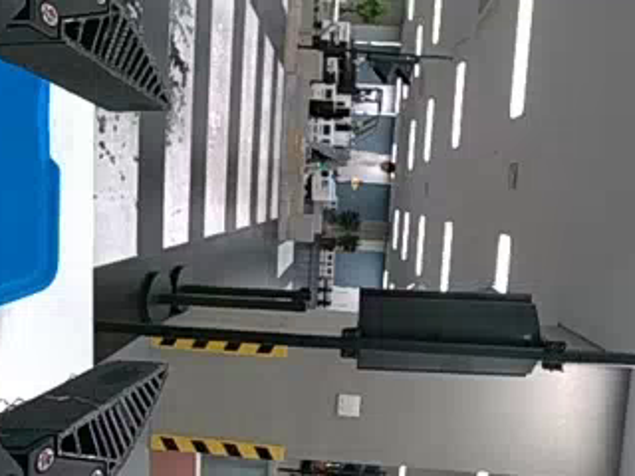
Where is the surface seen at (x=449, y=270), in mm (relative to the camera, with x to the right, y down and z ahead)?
(1967, 488, 6341)

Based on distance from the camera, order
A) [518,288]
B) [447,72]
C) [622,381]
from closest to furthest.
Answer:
[622,381], [518,288], [447,72]

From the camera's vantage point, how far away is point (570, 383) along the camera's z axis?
2.313 metres

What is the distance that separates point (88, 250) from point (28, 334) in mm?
136

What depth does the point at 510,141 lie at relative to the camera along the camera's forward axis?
14.021 feet

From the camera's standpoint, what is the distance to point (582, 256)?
2.844m

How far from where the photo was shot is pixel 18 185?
15.43 inches

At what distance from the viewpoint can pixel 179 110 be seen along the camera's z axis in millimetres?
2687

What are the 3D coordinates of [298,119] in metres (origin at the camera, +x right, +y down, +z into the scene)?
(-0.304, -1.960, 7.129)

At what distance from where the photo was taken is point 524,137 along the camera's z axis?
12.974 ft

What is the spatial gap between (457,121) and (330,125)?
3.595m

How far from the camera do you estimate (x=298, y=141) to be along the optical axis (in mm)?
7187

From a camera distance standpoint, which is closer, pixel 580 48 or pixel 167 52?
pixel 167 52

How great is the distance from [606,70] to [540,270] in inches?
60.88

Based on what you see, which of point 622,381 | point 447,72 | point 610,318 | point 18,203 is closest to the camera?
point 18,203

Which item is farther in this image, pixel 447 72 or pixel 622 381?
pixel 447 72

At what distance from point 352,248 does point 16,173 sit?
11.218 meters

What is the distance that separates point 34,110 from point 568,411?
2761 mm

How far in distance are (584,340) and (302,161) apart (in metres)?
5.469

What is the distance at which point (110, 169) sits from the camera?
6.477ft

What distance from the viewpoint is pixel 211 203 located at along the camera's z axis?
3.416m

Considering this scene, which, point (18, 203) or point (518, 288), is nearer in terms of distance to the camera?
point (18, 203)

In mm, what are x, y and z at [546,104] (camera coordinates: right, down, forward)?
(1929, -1128, 3537)
